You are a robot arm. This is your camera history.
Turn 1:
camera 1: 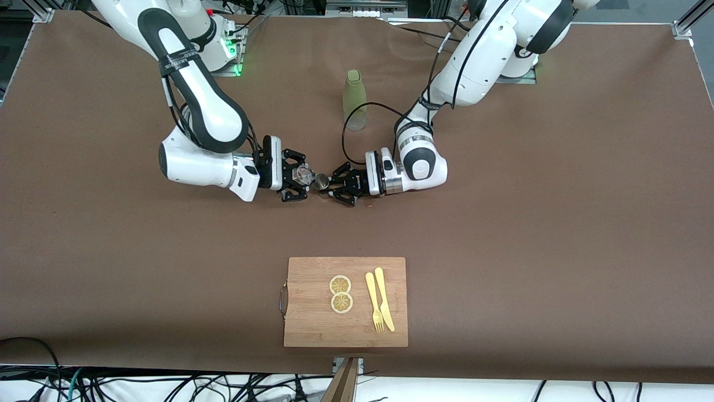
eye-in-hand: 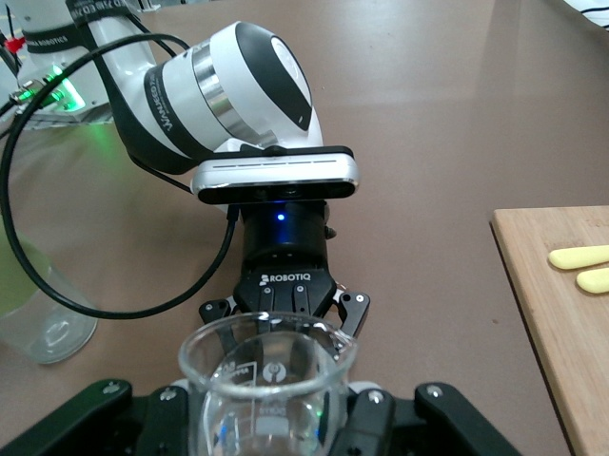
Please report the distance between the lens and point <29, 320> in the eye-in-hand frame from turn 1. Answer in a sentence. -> It's roughly 317 mm from the lens.
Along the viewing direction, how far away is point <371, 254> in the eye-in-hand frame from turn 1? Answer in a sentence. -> It's about 401 mm away.
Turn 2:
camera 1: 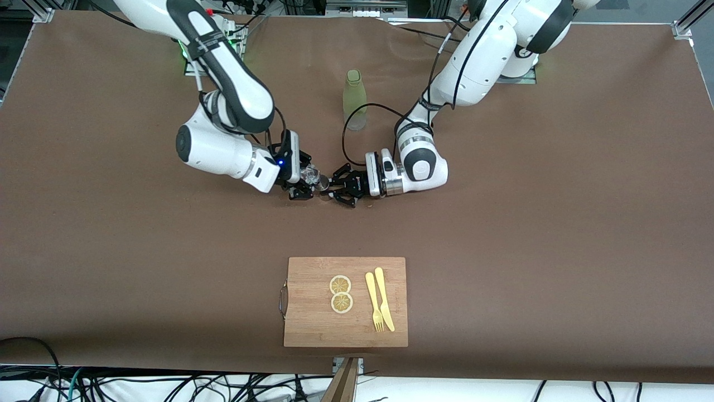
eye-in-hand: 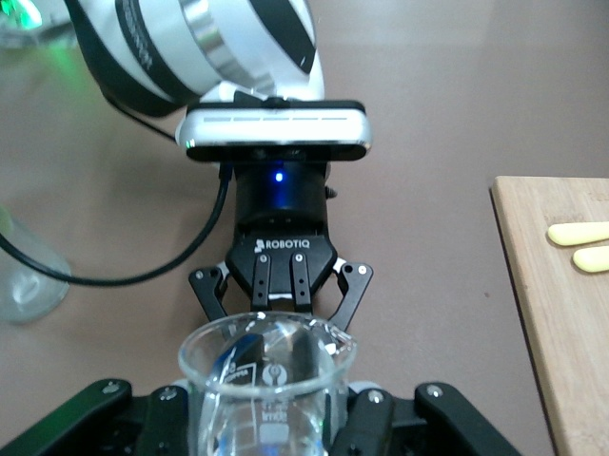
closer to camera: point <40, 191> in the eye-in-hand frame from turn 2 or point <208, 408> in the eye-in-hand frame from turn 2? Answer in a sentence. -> It looks like point <208, 408> in the eye-in-hand frame from turn 2 is nearer.
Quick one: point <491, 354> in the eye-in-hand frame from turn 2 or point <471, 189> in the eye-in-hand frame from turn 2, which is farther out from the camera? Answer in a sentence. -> It's point <471, 189> in the eye-in-hand frame from turn 2.
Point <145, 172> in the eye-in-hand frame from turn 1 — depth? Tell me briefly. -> Around 566 mm.
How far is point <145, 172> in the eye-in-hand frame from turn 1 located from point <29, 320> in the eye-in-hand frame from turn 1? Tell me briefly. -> Estimated: 300 mm.
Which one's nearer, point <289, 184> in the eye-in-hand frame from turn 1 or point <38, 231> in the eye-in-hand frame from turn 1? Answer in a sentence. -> Point <289, 184> in the eye-in-hand frame from turn 1 is closer.
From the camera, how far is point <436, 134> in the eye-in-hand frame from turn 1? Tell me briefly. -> Around 540 mm.
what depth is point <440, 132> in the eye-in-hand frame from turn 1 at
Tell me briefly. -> Roughly 543 mm from the viewpoint.
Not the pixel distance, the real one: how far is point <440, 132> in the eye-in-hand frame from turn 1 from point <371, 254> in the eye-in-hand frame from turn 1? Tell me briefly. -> Best guess: 255 mm.
